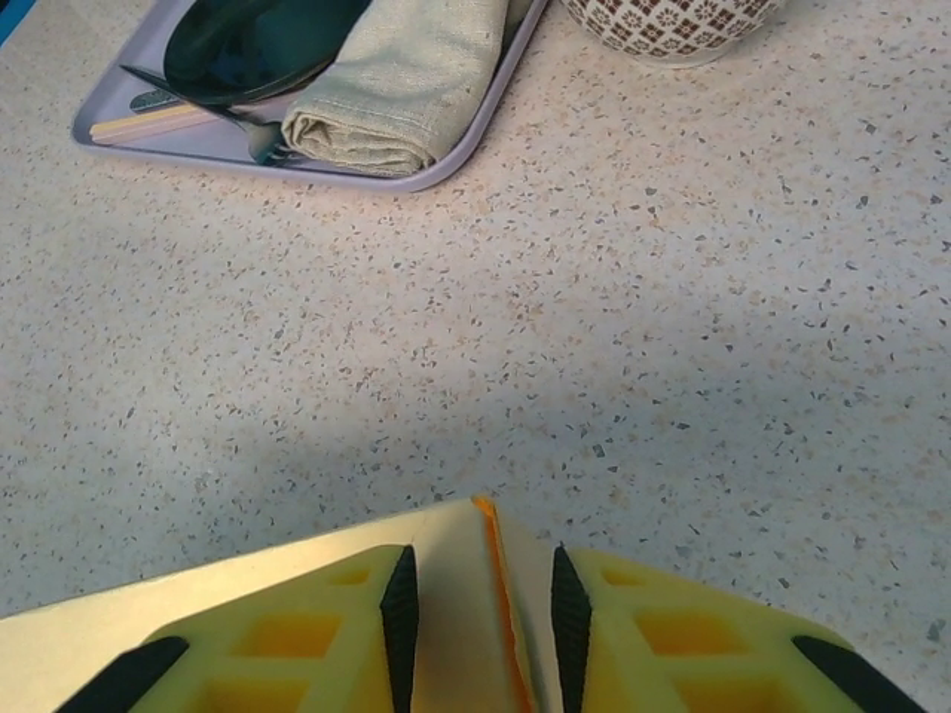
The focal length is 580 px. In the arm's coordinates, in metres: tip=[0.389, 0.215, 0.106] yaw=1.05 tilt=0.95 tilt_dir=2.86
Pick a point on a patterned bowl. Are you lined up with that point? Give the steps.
Patterned bowl: at (669, 33)
Spot straight below the gripper: (486, 578)
Gap right in the image ≈ 0.053 m
Gap up in the image ≈ 0.186 m
Image right, in the arm's axes = (cos(yaw), sin(yaw)) = (cos(1.05), sin(1.05)) = (0.498, 0.867)
Image up, in the arm's axes = (-sin(yaw), cos(yaw)) = (-0.867, 0.498)
Move = gap right × image right + gap up × image up = 0.053 × (0.498, 0.867) + 0.186 × (-0.867, 0.498) = (-0.135, 0.139) m
Target = tip + move = (0.389, 0.215) + (-0.135, 0.139) = (0.254, 0.354) m
Length of the move = √((-0.135)² + 0.139²) = 0.194 m
Lined up (within 0.02 m)? 0.194 ≥ 0.02, so no
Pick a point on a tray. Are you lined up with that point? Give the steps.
Tray: at (202, 147)
Spot straight below the gripper: (486, 578)
Gap right in the image ≈ -0.200 m
Gap up in the image ≈ 0.253 m
Image right, in the arm's axes = (cos(yaw), sin(yaw)) = (cos(1.05), sin(1.05)) = (0.498, 0.867)
Image up, in the arm's axes = (-sin(yaw), cos(yaw)) = (-0.867, 0.498)
Move = gap right × image right + gap up × image up = -0.200 × (0.498, 0.867) + 0.253 × (-0.867, 0.498) = (-0.319, -0.047) m
Target = tip + move = (0.389, 0.215) + (-0.319, -0.047) = (0.070, 0.168) m
Length of the move = √((-0.319)² + (-0.047)²) = 0.322 m
Lined up (within 0.02 m)? 0.322 ≥ 0.02, so no
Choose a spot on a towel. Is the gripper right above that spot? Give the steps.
Towel: at (397, 100)
Spot straight below the gripper: (486, 578)
Gap right in the image ≈ -0.058 m
Gap up in the image ≈ 0.204 m
Image right, in the arm's axes = (cos(yaw), sin(yaw)) = (cos(1.05), sin(1.05)) = (0.498, 0.867)
Image up, in the arm's axes = (-sin(yaw), cos(yaw)) = (-0.867, 0.498)
Move = gap right × image right + gap up × image up = -0.058 × (0.498, 0.867) + 0.204 × (-0.867, 0.498) = (-0.206, 0.051) m
Target = tip + move = (0.389, 0.215) + (-0.206, 0.051) = (0.183, 0.266) m
Length of the move = √((-0.206)² + 0.051²) = 0.212 m
Lined up (within 0.02 m)? 0.212 ≥ 0.02, so no
